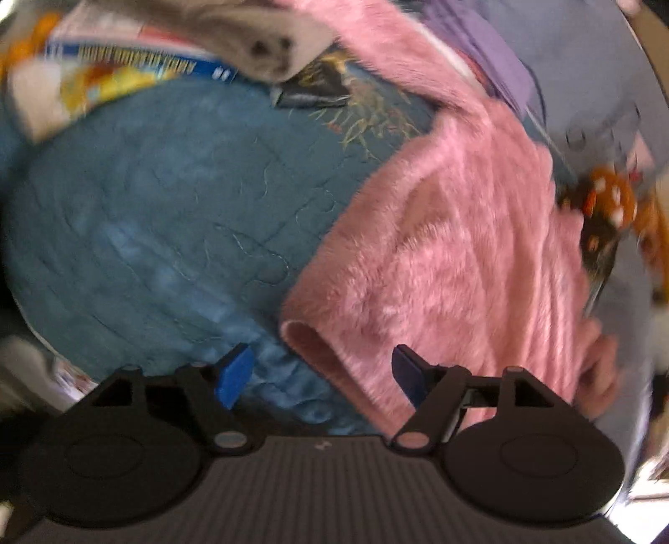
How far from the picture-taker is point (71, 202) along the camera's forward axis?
0.515 ft

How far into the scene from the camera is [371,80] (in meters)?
0.283

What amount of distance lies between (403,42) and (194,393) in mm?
360

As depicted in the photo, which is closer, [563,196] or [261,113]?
[261,113]

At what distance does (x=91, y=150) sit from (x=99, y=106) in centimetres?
4.8

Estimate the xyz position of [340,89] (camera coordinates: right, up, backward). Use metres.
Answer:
(0.015, 0.174, -0.256)

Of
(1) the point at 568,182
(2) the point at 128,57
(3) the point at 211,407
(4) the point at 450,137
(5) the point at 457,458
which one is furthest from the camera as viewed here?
(1) the point at 568,182

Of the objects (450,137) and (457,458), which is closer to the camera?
(457,458)

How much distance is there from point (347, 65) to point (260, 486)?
0.347 metres

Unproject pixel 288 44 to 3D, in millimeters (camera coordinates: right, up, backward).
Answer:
(-29, 186, -199)

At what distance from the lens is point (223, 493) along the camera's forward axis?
4.3 centimetres

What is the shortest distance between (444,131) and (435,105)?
0.190ft

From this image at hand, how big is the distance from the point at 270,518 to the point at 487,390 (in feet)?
0.242

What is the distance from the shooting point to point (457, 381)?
8.5 cm

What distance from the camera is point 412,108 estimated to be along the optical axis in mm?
294

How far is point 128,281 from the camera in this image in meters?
0.166

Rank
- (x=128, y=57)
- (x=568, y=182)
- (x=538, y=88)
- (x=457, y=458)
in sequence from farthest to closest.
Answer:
1. (x=568, y=182)
2. (x=538, y=88)
3. (x=128, y=57)
4. (x=457, y=458)

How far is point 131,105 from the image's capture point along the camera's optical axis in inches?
7.40

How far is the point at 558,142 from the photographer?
20.82 inches

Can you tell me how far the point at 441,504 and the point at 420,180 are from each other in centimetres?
22.5

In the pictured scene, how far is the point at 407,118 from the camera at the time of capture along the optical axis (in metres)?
0.289

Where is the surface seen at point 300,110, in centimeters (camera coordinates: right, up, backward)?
(-2.1, 14.3, -24.5)

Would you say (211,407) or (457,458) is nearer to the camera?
(457,458)
